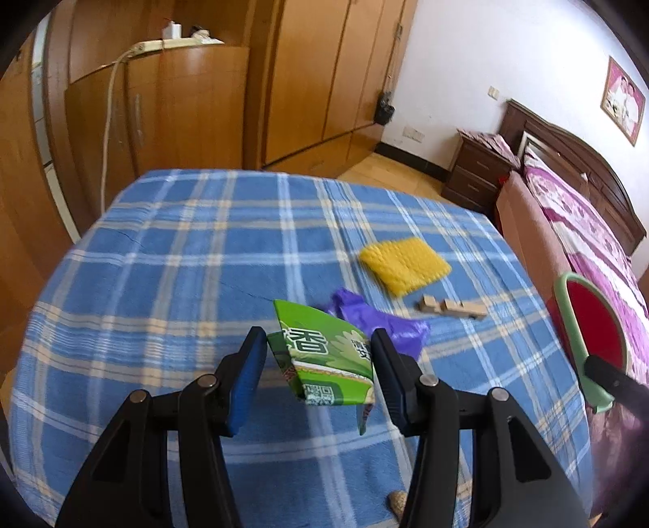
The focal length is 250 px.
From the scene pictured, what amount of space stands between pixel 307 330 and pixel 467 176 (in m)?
1.875

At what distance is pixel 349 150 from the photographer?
1.406 meters

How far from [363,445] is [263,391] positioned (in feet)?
0.227

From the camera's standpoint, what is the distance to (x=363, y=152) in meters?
1.719

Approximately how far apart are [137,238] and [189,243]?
0.060 meters

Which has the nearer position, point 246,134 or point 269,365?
point 269,365

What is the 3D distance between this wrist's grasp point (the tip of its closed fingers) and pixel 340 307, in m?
0.030

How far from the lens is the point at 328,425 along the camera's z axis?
0.128m

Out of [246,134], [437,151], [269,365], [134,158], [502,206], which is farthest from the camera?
[437,151]

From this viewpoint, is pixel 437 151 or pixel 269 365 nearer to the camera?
pixel 269 365

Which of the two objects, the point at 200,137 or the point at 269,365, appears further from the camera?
the point at 200,137

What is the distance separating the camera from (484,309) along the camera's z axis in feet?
0.667

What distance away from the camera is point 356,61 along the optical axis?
85.6 centimetres

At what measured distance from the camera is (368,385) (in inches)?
3.14

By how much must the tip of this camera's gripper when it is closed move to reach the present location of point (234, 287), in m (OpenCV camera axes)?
(-0.066, -0.020, 0.053)

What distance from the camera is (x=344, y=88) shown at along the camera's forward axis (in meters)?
0.928

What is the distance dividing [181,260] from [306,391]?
0.171 m

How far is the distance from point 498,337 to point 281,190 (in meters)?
0.291

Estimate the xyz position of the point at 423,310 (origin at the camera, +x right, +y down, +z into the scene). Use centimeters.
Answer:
(8.7, 3.5, 19.9)

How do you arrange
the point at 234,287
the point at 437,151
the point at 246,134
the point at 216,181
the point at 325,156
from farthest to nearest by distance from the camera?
1. the point at 437,151
2. the point at 325,156
3. the point at 246,134
4. the point at 216,181
5. the point at 234,287

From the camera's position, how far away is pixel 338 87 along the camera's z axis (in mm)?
880

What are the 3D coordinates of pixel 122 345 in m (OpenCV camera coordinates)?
(-0.139, 0.053, 0.127)

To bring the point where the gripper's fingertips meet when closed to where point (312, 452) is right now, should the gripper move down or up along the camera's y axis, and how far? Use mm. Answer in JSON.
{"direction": "down", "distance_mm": 70}

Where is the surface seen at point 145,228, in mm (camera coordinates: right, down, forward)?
(-177, -41, 205)

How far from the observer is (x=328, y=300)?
19.2 centimetres

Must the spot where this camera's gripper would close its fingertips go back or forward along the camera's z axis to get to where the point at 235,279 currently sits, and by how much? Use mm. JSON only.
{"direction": "forward", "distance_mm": 58}

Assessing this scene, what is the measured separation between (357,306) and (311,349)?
0.076 metres
